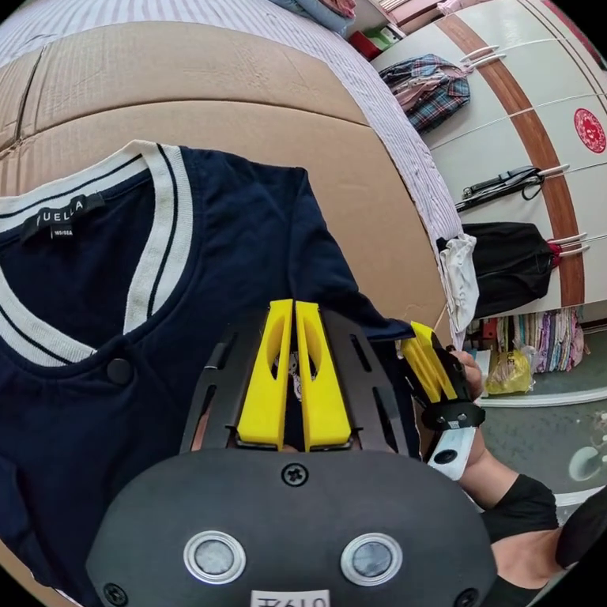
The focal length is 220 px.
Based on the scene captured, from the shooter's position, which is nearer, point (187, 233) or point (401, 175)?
point (187, 233)

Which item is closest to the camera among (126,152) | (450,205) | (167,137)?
(126,152)

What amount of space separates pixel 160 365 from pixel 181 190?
0.165 metres

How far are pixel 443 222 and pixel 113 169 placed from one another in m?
1.088

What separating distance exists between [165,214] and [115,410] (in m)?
0.176

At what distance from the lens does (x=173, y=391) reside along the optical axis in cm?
15.6

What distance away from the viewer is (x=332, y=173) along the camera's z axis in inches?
13.94

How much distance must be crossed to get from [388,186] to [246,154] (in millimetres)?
385

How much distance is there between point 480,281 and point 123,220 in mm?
2244

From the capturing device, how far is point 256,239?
0.766ft

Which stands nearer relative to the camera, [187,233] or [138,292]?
[138,292]

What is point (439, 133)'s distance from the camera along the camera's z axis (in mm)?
1431

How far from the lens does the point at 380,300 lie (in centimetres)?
38.3

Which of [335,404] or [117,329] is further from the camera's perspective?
[117,329]

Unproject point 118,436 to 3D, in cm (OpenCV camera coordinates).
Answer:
(-14.5, 10.8, 11.9)

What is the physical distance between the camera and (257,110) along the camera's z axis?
0.879 feet

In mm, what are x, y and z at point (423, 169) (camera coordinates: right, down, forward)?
(575, -626, 857)

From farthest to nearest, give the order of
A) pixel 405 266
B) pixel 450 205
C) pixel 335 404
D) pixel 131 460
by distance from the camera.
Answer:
pixel 450 205 → pixel 405 266 → pixel 131 460 → pixel 335 404

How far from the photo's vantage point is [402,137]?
0.788 metres

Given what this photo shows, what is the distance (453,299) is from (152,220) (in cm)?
86.6

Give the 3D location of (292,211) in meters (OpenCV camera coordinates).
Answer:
(-0.014, -0.117, 0.268)

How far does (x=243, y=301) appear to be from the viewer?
0.213 metres

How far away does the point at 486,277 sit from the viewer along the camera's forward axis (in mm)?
1555
